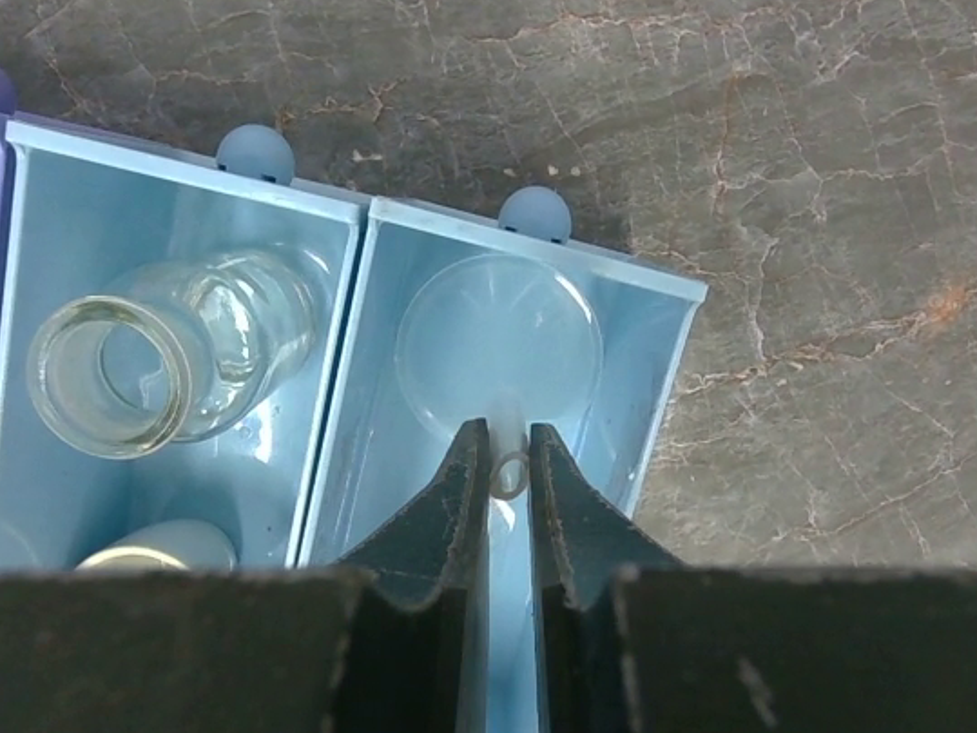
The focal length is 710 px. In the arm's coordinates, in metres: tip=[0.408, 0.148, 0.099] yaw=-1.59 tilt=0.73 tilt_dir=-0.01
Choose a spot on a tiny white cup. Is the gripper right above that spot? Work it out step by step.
Tiny white cup: at (182, 547)
Going straight down, the gripper lands at: (516, 368)
Gap right in the image ≈ -0.098 m
Gap up in the image ≈ -0.048 m
Image right, in the arm's axes = (cos(yaw), sin(yaw)) = (cos(-1.59), sin(-1.59)) = (-0.019, -1.000)
Image up, in the arm's axes = (-sin(yaw), cos(yaw)) = (1.000, -0.019)
Move = gap right × image right + gap up × image up = -0.098 × (-0.019, -1.000) + (-0.048) × (1.000, -0.019) = (-0.046, 0.099) m
Goal = tip + move = (0.408, 0.148) + (-0.046, 0.099) = (0.362, 0.247) m
Distance to move = √((-0.046)² + 0.099²) = 0.109 m
Lined up (within 0.02 m)? 0.109 ≥ 0.02, so no
